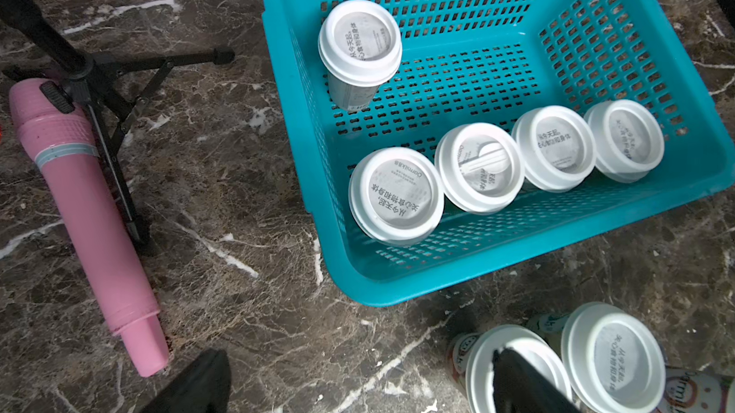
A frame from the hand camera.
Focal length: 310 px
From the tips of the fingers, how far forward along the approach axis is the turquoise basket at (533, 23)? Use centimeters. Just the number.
35.4

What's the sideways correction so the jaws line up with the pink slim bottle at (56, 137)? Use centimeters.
left: 22.9

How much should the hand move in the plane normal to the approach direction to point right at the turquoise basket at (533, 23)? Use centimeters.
right: 21.0, up: 8.8

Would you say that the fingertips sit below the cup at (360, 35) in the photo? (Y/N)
Y

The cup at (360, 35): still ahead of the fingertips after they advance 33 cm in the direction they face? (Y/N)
N

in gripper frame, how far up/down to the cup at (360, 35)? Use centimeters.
up: 8.0

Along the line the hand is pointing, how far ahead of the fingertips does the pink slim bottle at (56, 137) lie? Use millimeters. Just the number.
161

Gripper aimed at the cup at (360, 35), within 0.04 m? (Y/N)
N

